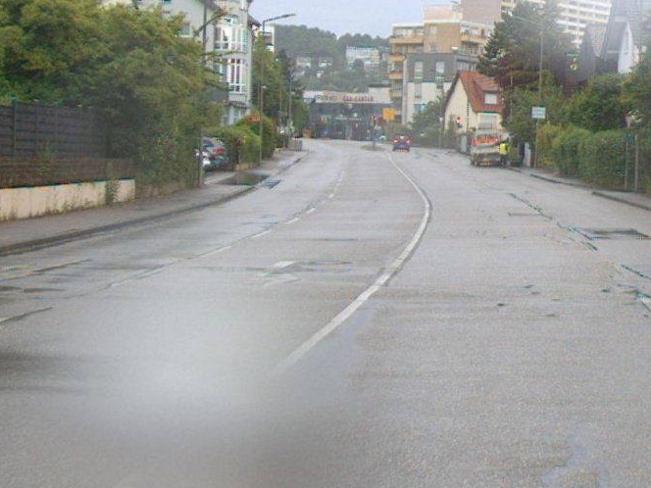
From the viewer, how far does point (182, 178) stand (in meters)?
56.7

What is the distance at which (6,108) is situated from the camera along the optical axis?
37.1m

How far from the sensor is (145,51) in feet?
150

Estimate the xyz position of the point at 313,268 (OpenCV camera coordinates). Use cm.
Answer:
(-16, 33, 2242)

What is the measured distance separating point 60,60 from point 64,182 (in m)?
8.82

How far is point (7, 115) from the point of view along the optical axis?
37107 millimetres

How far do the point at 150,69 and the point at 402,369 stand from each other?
114ft

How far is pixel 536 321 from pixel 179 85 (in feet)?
105

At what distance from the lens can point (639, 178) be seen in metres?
59.5

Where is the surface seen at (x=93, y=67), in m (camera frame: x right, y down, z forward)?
(-6.56, -4.88, 46.90)

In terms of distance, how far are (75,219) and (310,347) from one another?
2116cm

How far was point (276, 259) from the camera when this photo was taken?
974 inches

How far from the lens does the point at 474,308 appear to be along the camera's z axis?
54.7 ft

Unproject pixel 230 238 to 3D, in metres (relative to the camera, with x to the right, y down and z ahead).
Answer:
(-1.72, -0.10, 30.15)

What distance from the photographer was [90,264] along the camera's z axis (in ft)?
78.1

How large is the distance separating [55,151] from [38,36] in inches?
301

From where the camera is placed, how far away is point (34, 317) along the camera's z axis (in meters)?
15.9
